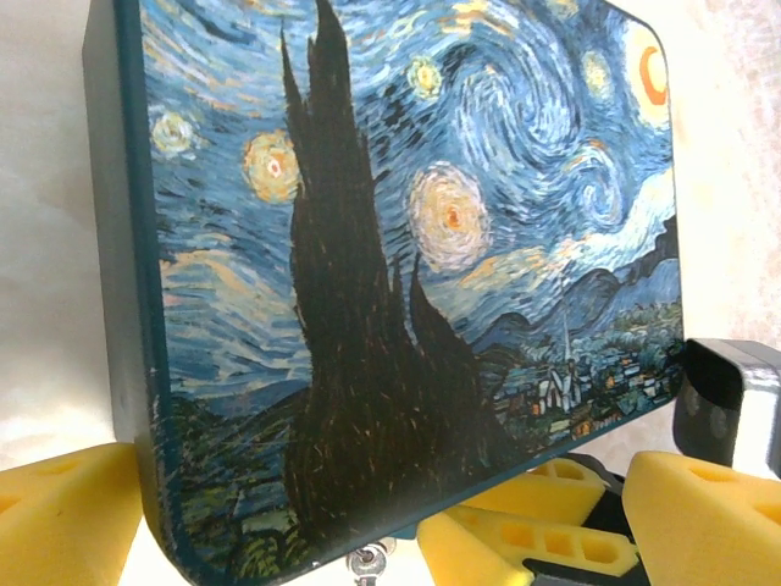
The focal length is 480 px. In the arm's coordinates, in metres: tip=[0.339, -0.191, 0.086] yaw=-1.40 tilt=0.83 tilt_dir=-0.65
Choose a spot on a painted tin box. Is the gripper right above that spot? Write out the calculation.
Painted tin box: at (386, 219)
Where the gripper would land: (383, 471)
Offset right in the picture: about -0.002 m
Offset up in the picture: about 0.050 m
Picture right, in the arm's axes = (cos(yaw), sin(yaw)) = (cos(-1.40), sin(-1.40)) = (0.170, -0.985)
Picture up, in the arm's axes = (-sin(yaw), cos(yaw)) = (0.985, 0.170)
Move = offset right * picture right + offset up * picture up = -0.002 * (0.170, -0.985) + 0.050 * (0.985, 0.170) = (0.049, 0.010) m
New position = tip + move = (0.339, -0.191) + (0.049, 0.010) = (0.388, -0.181) m
Length of the move = sqrt(0.049^2 + 0.010^2) = 0.050 m
Lined up (within 0.02 m)? 0.050 >= 0.02, so no
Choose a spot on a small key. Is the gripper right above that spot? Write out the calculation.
Small key: at (367, 562)
Where the gripper would land: (383, 471)
Offset right in the picture: about 0.047 m, after correcting for the viewing angle (in raw pixels, the point is left of the landing spot)
Offset up in the picture: about -0.056 m
Picture right, in the arm's axes = (cos(yaw), sin(yaw)) = (cos(-1.40), sin(-1.40)) = (0.170, -0.985)
Picture up, in the arm's axes = (-sin(yaw), cos(yaw)) = (0.985, 0.170)
Move = offset right * picture right + offset up * picture up = 0.047 * (0.170, -0.985) + (-0.056) * (0.985, 0.170) = (-0.047, -0.056) m
New position = tip + move = (0.339, -0.191) + (-0.047, -0.056) = (0.292, -0.247) m
Length of the move = sqrt((-0.047)^2 + (-0.056)^2) = 0.073 m
Lined up (within 0.02 m)? 0.073 >= 0.02, so no
